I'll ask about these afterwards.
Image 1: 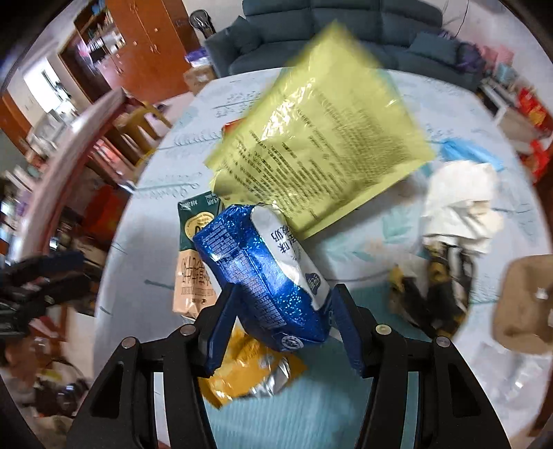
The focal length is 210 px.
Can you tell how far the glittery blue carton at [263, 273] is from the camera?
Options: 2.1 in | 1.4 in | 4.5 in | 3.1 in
4.5 in
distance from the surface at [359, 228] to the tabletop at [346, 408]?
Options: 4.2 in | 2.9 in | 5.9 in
5.9 in
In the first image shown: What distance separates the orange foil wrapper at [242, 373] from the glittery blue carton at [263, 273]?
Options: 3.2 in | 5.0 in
3.2 in
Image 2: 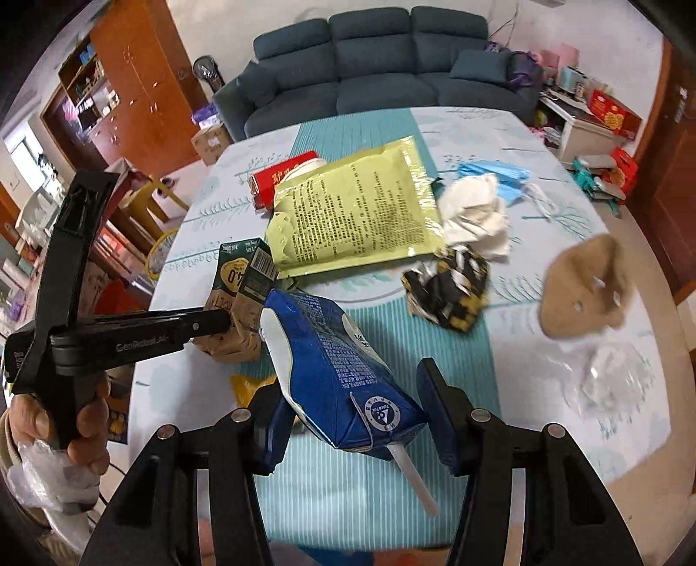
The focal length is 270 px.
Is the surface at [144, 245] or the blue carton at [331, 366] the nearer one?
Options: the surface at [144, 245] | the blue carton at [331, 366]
the blue carton at [331, 366]
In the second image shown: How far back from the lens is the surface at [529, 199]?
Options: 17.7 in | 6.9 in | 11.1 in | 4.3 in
11.1 in
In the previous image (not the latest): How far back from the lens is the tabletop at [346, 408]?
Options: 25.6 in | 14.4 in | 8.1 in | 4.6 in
4.6 in
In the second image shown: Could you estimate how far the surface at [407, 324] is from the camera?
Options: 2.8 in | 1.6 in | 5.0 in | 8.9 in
8.9 in
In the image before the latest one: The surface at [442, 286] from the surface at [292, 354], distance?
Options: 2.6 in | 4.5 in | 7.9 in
4.5 in
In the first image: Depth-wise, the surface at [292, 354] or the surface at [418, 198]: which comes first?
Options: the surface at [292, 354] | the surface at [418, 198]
the surface at [292, 354]
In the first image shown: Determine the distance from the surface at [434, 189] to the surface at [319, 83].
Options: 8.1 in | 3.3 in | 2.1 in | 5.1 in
5.1 in
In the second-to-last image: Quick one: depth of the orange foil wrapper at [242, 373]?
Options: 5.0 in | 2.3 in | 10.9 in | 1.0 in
5.0 in
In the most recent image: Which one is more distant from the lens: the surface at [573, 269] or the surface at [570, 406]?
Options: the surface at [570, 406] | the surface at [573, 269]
the surface at [573, 269]
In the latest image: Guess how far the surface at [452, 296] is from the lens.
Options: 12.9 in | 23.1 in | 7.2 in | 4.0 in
7.2 in
